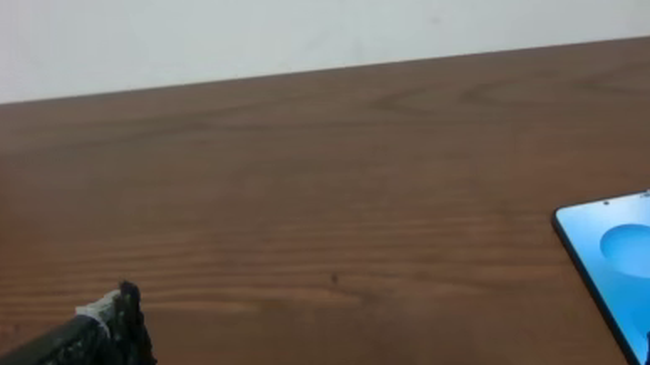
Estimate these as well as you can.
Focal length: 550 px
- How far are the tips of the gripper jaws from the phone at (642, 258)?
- Approx. 0.26 metres
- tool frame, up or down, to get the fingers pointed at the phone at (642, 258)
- Down
